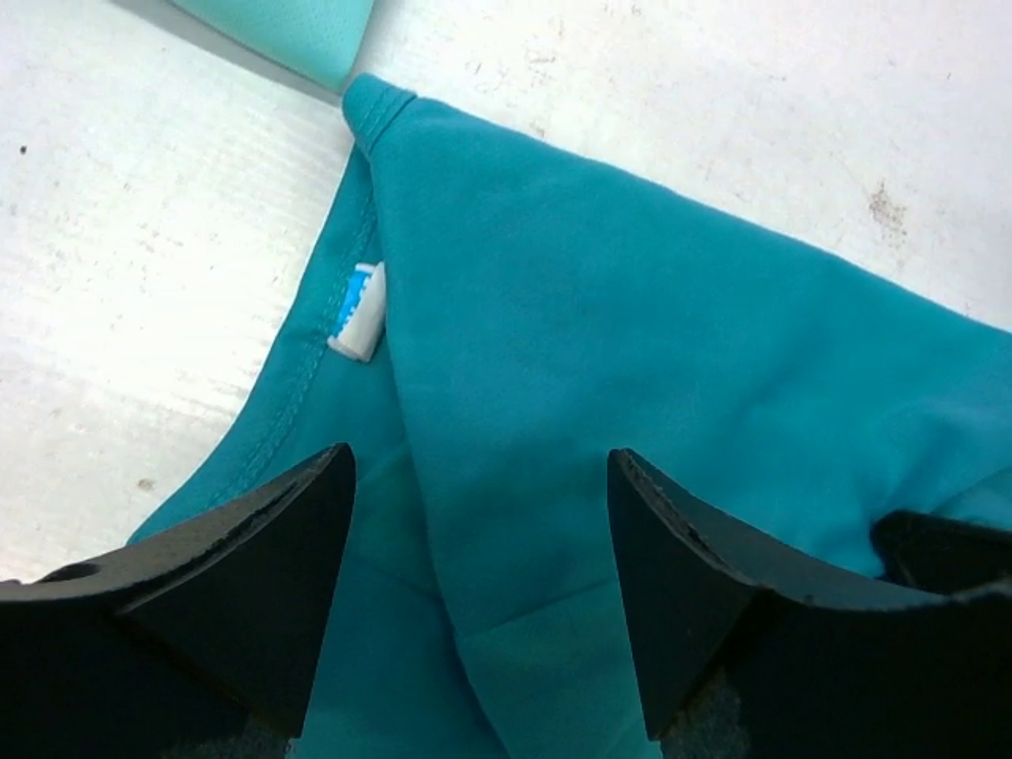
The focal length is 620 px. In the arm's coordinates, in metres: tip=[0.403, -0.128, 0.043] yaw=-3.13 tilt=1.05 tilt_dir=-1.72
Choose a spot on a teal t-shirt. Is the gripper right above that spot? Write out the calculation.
Teal t-shirt: pixel (581, 312)
Where the gripper would land: (476, 458)
Error right in the picture ≈ 0.028 m
Error up in the picture ≈ 0.040 m
Picture right, in the arm's axes = (cos(yaw), sin(yaw)) = (cos(-3.13), sin(-3.13)) = (-1.000, -0.012)
Picture up, in the arm's axes = (-sin(yaw), cos(yaw)) = (0.012, -1.000)
Move = error right · picture right + error up · picture up = 0.028 · (-1.000, -0.012) + 0.040 · (0.012, -1.000) = (-0.028, -0.040) m
Goal = tip + move = (0.403, -0.128) + (-0.028, -0.040) = (0.375, -0.168) m
Length of the move = √((-0.028)² + (-0.040)²) = 0.049 m
Lined up (within 0.02 m)? 0.049 ≥ 0.02, so no
